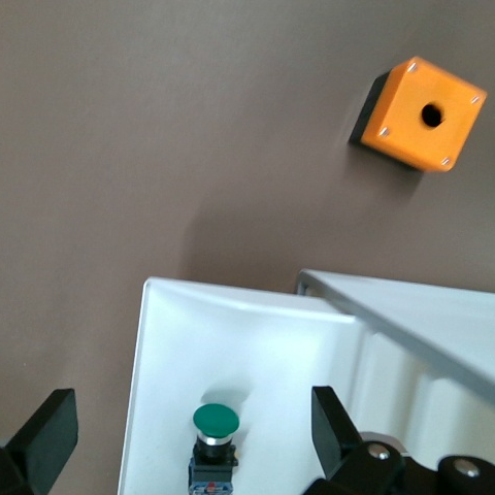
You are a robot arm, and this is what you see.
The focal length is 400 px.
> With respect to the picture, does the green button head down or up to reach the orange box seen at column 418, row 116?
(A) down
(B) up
(B)
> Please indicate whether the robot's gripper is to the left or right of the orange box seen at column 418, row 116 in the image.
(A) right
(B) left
(B)
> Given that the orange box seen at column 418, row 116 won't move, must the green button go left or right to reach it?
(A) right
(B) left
(A)
